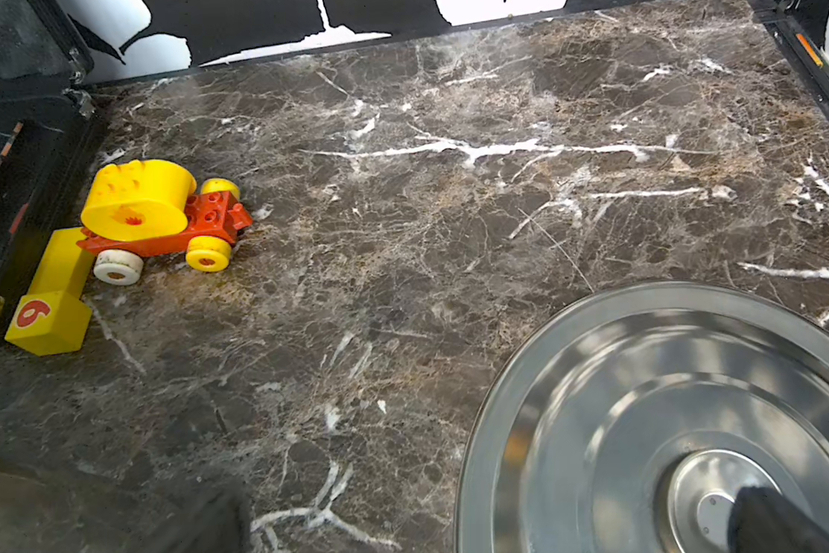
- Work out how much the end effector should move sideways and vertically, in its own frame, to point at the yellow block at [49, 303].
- 0.283 meters left, 0.101 meters down
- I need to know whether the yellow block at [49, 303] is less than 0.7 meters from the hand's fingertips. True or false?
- true
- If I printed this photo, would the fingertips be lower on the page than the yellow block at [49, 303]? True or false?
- true
